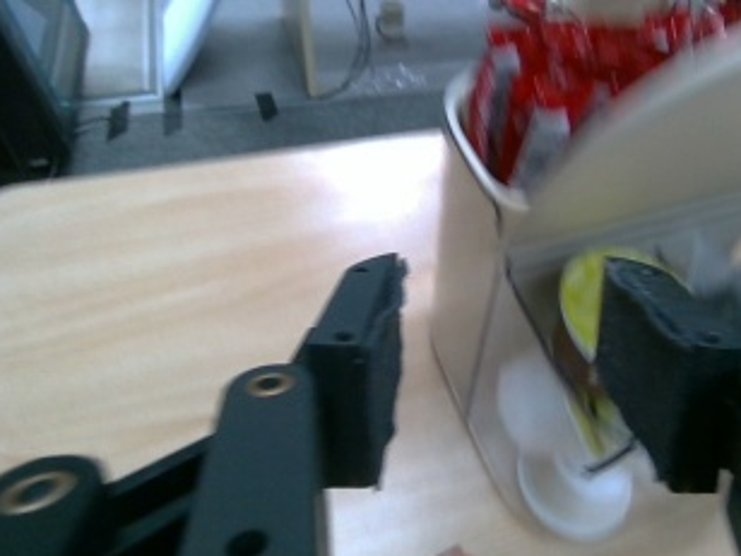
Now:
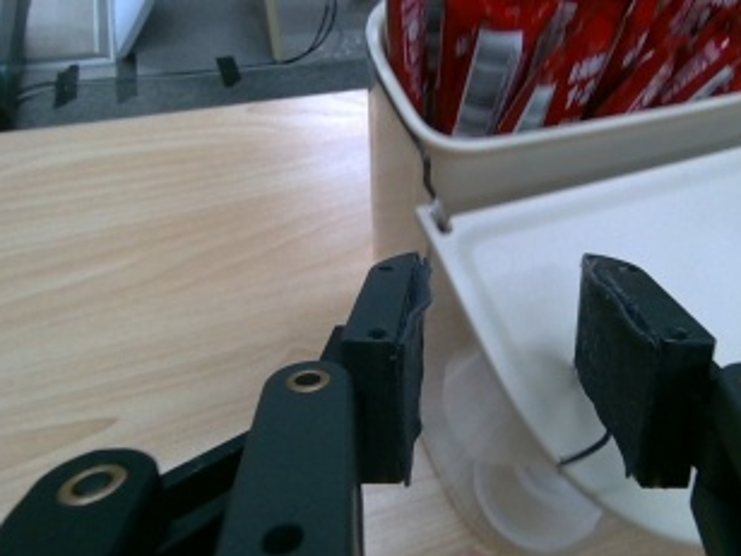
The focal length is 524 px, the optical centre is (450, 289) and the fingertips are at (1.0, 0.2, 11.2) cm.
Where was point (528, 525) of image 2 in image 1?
[567, 516]
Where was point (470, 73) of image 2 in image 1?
[528, 146]
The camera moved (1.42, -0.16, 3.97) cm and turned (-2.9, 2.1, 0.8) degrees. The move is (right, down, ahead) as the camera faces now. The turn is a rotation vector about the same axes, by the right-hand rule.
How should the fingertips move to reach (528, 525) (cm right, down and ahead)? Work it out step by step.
Match in image 1: (567, 516)
Lens distortion: small
Corrected for the turn = (567, 516) rotated by (2.9, -2.1, -0.8) degrees = (548, 482)
Disparity in y = 482 - 525 = -43 px
Pixels from centre = 482 - 289 = 193 px
Depth = (focal length * move down - pixels from centre * move ahead) / disparity = (524 * (-0.16) - 193 * 3.97) / (-43) = (-83.84 - 766.21) / (-43) = -850.05 / (-43) = 19.8 cm
Right of the camera = (x - centre x) * depth / focal length = (528 - 450) * 19.8 / 524 = 2.9 cm
Down from the camera = (y - centre y) * depth / focal length = (525 - 289) * 19.8 / 524 = 8.9 cm
Offset = (right, down, depth) - fingertips = (2.9, 8.9, 19.8) - (1.0, 0.2, 11.2) = (1.9, 8.7, 8.6) cm
Would closing now pinch that exact spot? no
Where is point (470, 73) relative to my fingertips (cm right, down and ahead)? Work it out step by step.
Match in image 1: (528, 146)
Lens distortion: small
Corrected for the turn = (528, 146) rotated by (2.9, -2.1, -0.8) degrees = (507, 117)
Disparity in y = 117 - 73 = 44 px
Pixels from centre = 117 - 289 = -172 px
Depth = (focal length * move down - pixels from centre * move ahead) / disparity = (524 * (-0.16) - (-172) * 3.97) / 44 = (-83.84 - (-682.84)) / 44 = 599 / 44 = 13.6 cm
Right of the camera = (x - centre x) * depth / focal length = (470 - 450) * 13.6 / 524 = 0.5 cm
Down from the camera = (y - centre y) * depth / focal length = (73 - 289) * 13.6 / 524 = -5.6 cm
Offset = (right, down, depth) - fingertips = (0.5, -5.6, 13.6) - (1.0, 0.2, 11.2) = (-0.5, -5.8, 2.4) cm
Would closing now pinch that exact spot? no
